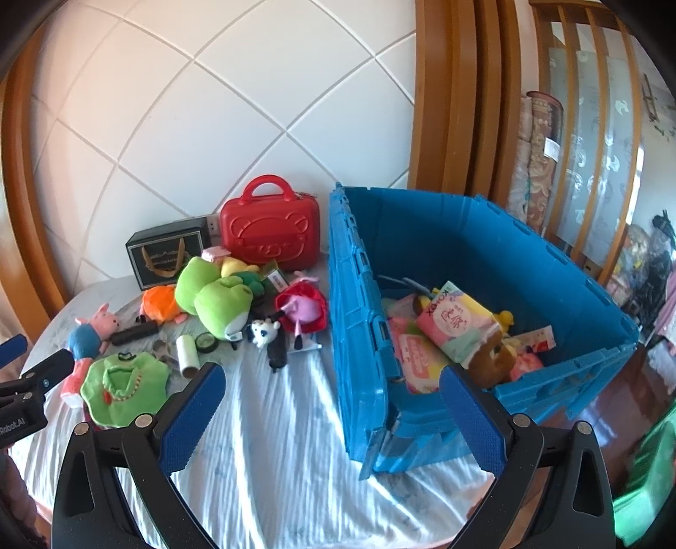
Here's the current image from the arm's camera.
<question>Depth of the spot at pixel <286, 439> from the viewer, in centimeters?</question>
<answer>The depth is 38.2 cm.</answer>
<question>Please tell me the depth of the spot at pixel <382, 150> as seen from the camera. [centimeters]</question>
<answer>Roughly 82.1 cm from the viewpoint.</answer>
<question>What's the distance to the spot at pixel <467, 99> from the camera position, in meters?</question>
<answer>Roughly 0.620 m from the viewpoint.</answer>
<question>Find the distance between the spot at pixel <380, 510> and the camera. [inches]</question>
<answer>Looks like 11.0 in.</answer>
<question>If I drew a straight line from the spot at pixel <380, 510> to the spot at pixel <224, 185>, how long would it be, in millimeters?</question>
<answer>915 mm</answer>
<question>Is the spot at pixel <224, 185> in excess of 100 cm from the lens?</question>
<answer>no</answer>
